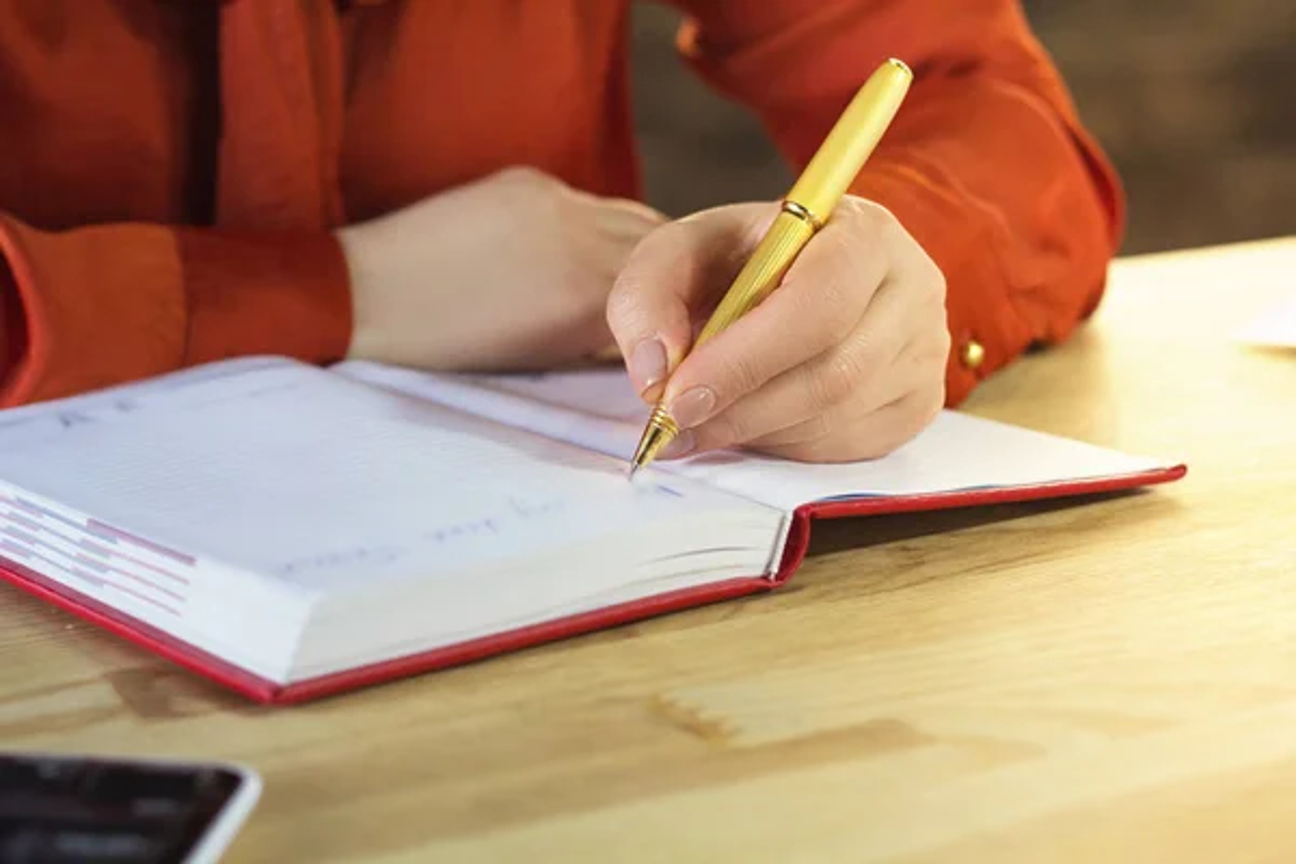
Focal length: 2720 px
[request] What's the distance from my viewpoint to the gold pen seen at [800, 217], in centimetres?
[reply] Its depth is about 67.6 centimetres.
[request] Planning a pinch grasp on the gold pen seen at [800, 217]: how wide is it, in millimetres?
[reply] I'd estimate 11 millimetres.
